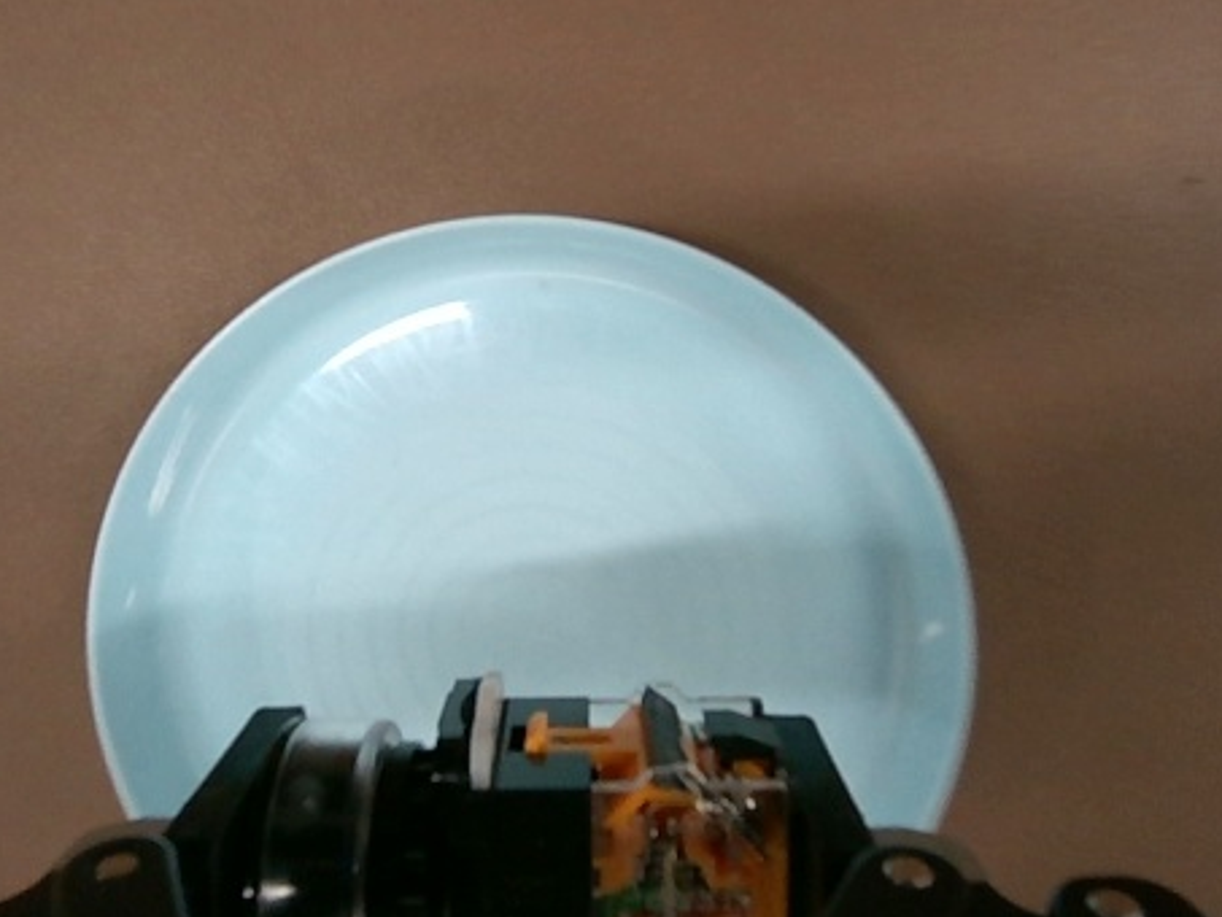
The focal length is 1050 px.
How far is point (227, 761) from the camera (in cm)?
13.8
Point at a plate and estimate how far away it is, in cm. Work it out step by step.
Location: (551, 451)
Endpoints: (105, 513), (952, 524)
Apparent size = sqrt((952 - 105)^2 + (524 - 513)^2) = 847 px
Real size ≈ 17.5 cm
Depth = focal length * real size / apparent size = 1050 * 17.5 / 847 = 21.7 cm
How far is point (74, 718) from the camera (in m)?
0.243
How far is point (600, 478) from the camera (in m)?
0.227
